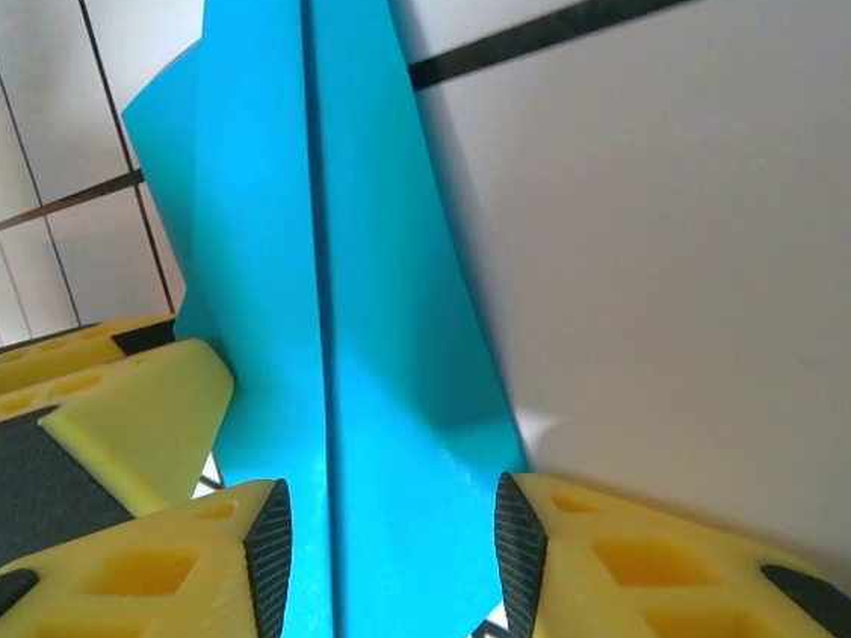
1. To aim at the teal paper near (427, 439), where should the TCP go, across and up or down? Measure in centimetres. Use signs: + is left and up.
-0.6, 0.1
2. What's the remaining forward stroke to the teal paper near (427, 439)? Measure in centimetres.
1.4
